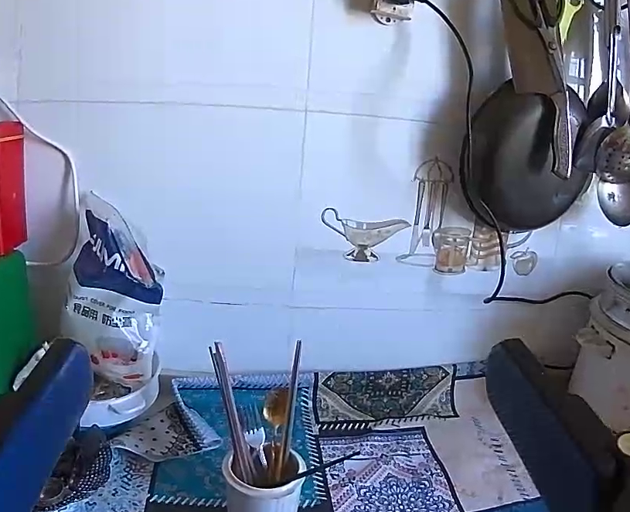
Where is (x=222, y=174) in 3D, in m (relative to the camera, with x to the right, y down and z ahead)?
(-0.130, -0.114, 0.650)

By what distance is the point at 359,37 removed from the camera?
605 mm

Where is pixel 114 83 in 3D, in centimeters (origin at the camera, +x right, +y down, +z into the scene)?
(-28.2, -23.8, 59.2)

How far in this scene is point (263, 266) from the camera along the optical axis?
699 millimetres

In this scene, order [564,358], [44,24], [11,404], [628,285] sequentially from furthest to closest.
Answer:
[564,358] → [628,285] → [44,24] → [11,404]

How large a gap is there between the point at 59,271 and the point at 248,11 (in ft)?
1.568

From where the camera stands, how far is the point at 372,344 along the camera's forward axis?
29.92 inches

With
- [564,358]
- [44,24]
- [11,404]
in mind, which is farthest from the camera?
[564,358]

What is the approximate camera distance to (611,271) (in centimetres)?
68.6

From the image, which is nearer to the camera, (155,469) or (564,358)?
(155,469)

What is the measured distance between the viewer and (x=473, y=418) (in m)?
0.746

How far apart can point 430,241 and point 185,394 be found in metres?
0.456

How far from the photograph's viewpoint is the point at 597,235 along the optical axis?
74.1cm

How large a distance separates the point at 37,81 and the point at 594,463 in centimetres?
74.1

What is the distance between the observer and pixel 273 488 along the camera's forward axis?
461 mm

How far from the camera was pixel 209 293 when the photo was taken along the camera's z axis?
2.315 feet

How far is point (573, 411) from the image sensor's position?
0.279 feet

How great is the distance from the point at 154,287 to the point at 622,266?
738mm

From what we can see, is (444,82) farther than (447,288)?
No

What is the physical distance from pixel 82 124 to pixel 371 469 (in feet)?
2.105

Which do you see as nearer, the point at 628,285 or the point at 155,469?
the point at 155,469

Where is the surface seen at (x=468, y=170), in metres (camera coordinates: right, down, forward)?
(0.216, -0.116, 0.631)

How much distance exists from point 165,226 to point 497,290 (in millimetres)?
533
